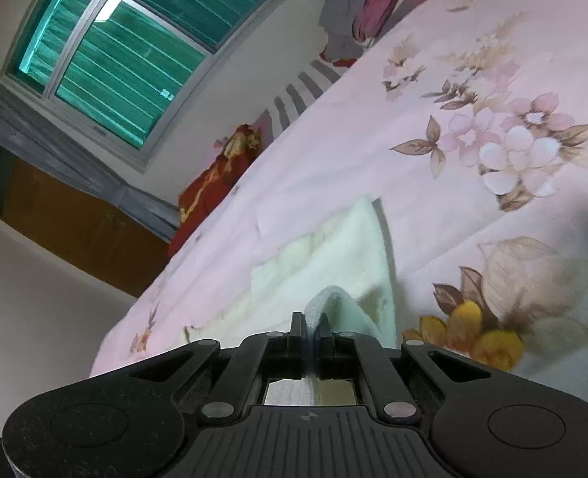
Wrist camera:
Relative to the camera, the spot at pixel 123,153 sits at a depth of 69.3 inches.
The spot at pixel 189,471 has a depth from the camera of 1.5 inches.
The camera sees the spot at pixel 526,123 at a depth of 5.7 inches.
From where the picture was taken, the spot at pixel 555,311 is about 3.8 inches away.
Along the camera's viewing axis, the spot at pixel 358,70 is 13.5 inches out.
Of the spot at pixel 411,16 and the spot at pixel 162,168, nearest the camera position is the spot at pixel 411,16.
